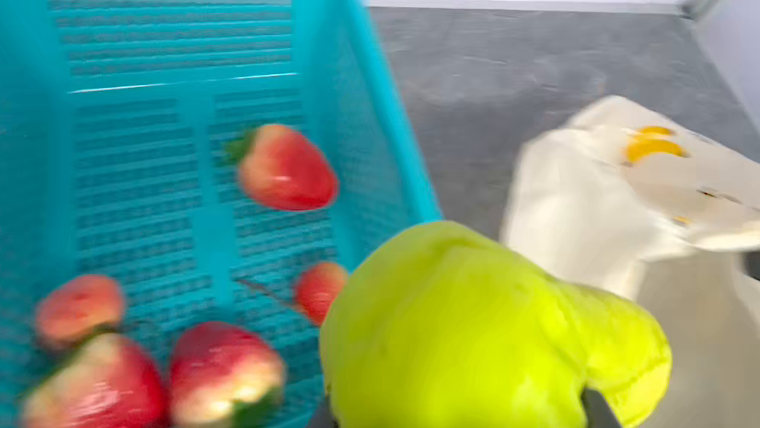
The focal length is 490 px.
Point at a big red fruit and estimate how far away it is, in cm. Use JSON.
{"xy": [226, 365], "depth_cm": 28.8}
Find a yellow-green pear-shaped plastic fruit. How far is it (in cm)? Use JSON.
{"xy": [467, 347], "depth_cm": 7.8}
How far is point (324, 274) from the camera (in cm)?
34.8
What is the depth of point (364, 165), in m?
0.379
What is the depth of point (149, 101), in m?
0.406
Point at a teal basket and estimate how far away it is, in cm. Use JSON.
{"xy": [105, 59], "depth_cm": 38.5}
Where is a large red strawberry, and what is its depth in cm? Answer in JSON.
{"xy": [284, 168], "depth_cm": 36.4}
